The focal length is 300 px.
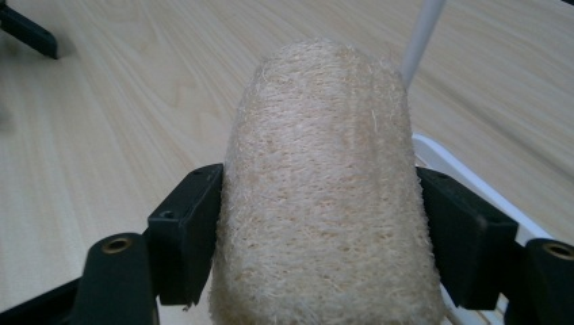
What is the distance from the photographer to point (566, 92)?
0.22 meters

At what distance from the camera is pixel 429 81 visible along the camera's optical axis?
23.4cm

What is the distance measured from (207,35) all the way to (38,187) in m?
0.18

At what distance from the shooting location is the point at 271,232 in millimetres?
60

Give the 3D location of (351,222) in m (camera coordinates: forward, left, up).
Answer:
(0.058, -0.013, -0.012)

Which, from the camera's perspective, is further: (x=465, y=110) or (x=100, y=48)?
(x=100, y=48)

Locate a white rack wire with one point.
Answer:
(424, 31)

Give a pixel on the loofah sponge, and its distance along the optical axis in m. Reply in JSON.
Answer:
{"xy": [325, 203], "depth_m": 0.059}

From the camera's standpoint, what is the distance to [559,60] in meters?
0.24

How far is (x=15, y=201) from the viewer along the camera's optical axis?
19.2 centimetres

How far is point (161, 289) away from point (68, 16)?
0.36m

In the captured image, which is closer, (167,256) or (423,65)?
(167,256)

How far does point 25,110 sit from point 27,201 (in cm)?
9.1

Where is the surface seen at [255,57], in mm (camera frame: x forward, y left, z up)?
(257, 27, 91)

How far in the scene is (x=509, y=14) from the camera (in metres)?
0.28

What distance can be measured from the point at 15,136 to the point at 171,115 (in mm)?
118

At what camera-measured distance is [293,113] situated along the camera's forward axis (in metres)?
0.07

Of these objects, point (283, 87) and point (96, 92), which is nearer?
point (283, 87)

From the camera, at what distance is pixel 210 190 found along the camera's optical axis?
0.255 ft
